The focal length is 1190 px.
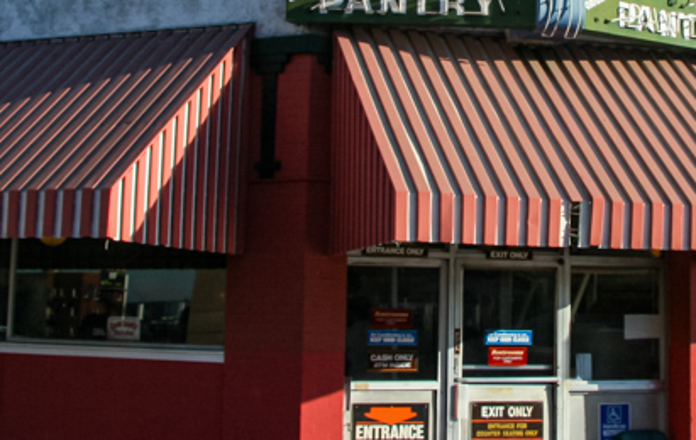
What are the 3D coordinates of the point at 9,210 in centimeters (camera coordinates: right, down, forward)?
(-235, -8, 857)

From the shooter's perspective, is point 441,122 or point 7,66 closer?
point 441,122

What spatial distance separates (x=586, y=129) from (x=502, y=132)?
28.4 inches

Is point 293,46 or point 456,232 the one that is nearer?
point 456,232

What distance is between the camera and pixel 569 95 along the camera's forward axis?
30.6 feet

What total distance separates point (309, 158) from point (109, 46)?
2.07 m

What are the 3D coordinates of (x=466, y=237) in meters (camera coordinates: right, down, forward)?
(0.80, 0.12, 7.98)

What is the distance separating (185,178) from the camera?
8.86 meters

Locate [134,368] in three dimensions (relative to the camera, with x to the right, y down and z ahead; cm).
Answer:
(-167, 115, 967)

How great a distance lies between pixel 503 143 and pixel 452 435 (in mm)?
2473

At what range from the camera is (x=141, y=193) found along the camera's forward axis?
8440 mm

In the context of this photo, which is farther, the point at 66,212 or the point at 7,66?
the point at 7,66

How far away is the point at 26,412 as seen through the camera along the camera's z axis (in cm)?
1004

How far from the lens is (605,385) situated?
32.5 ft

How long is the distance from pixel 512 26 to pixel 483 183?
5.98 feet

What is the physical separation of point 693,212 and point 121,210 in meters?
4.00

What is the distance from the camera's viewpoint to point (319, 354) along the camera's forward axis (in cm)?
922

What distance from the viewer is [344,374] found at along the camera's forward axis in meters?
9.40

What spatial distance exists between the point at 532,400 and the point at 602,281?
3.80 ft

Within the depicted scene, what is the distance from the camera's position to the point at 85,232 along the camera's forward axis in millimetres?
8236

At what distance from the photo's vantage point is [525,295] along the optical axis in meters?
9.85
